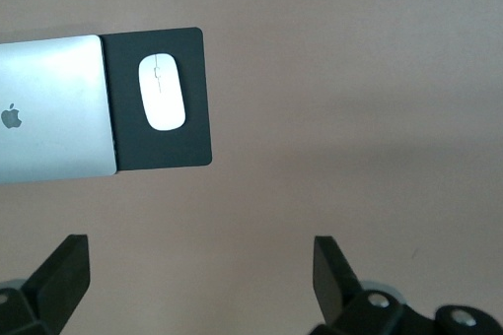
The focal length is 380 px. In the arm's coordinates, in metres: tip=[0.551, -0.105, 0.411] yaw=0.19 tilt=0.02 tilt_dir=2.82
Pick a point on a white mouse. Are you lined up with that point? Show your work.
White mouse: at (163, 91)
Where the gripper would land: (223, 131)
Gap right in the image ≈ -0.088 m
Gap up in the image ≈ 0.063 m
Image right, in the arm's axes = (cos(yaw), sin(yaw)) = (cos(0.19), sin(0.19)) = (0.982, 0.189)
Image up, in the arm's axes = (-sin(yaw), cos(yaw)) = (-0.189, 0.982)
Move = gap right × image right + gap up × image up = -0.088 × (0.982, 0.189) + 0.063 × (-0.189, 0.982) = (-0.098, 0.045) m
Goal = tip + move = (0.551, -0.105) + (-0.098, 0.045) = (0.453, -0.060) m
Length of the move = √((-0.098)² + 0.045²) = 0.108 m
Lined up (within 0.02 m)? 0.108 ≥ 0.02, so no
